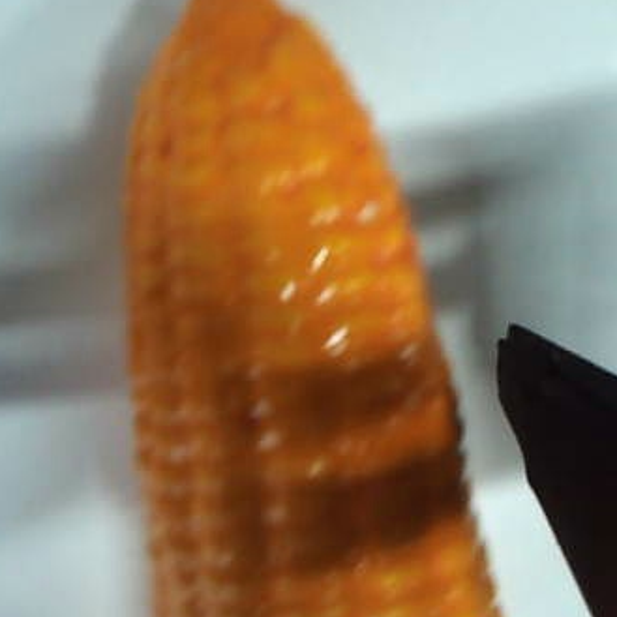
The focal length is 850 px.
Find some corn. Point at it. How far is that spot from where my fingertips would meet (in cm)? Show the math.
Where the fingertips would meet: pixel (214, 358), depth ≈ 13.3 cm
Corn: pixel (295, 376), depth ≈ 10.8 cm
Forward = object depth - fingertip depth = 10.8 - 13.3 = -2.5 cm
Right of the fingertips ≈ 1.0 cm
Down from the fingertips ≈ -0.3 cm
Straight-line distance = sqrt(forward^2 + right^2 + down^2) = sqrt((-2.5)^2 + 1.0^2 + (-0.3)^2) = 2.7 cm
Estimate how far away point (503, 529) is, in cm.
16.1
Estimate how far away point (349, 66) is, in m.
0.150
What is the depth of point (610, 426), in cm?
10.2
